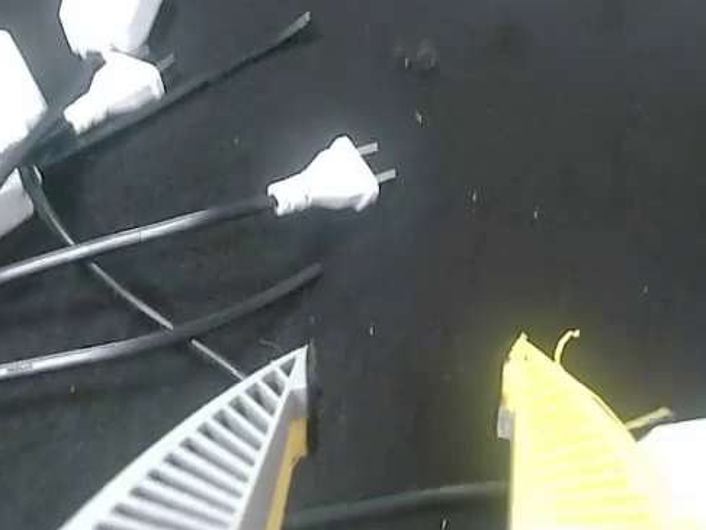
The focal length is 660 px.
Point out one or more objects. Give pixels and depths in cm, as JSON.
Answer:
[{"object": "loose white plug", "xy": [326, 179], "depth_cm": 22.7}]

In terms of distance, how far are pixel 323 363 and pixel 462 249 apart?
6.6 centimetres

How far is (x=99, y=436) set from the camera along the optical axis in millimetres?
195

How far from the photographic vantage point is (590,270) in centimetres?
23.0

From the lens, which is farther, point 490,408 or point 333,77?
point 333,77

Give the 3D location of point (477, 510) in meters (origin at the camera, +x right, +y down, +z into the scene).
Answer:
(0.035, 0.069, 0.186)

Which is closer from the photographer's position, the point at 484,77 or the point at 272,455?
the point at 272,455

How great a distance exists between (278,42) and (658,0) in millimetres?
189

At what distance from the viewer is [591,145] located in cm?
26.4

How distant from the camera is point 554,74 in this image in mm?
287

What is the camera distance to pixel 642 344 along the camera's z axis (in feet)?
0.70

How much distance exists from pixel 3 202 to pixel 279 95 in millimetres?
113

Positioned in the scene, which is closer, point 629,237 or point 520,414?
point 520,414

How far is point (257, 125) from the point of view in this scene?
0.27 m

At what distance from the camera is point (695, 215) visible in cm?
24.6

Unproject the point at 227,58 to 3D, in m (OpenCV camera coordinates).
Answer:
(-0.055, -0.090, 0.287)

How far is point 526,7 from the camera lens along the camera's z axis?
31.4 centimetres

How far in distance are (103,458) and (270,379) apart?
0.335 feet
